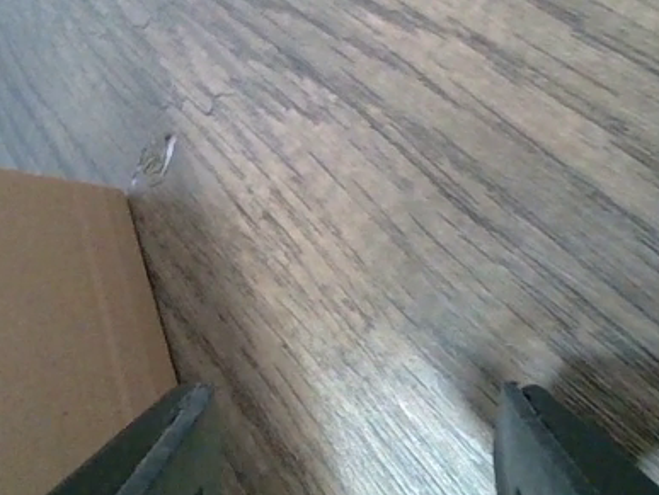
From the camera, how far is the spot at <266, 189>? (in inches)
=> 5.7 inches
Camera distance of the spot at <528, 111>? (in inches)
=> 4.0 inches
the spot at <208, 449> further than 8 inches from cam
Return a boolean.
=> false
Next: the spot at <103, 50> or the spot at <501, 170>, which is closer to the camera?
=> the spot at <501, 170>
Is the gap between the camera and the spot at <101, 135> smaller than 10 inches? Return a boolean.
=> true
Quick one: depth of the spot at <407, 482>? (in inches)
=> 4.6 inches
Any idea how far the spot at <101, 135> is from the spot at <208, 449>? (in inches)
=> 5.3 inches
